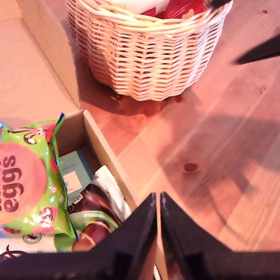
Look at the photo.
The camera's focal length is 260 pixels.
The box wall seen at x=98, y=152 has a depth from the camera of 26.7 centimeters.
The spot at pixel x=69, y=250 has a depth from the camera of 21.5 centimeters.
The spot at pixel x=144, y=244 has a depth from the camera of 8.9 centimeters.
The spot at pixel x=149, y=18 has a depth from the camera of 24.3 centimeters.
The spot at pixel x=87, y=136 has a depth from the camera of 27.8 centimeters.
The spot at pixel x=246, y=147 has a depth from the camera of 32.9 centimeters.
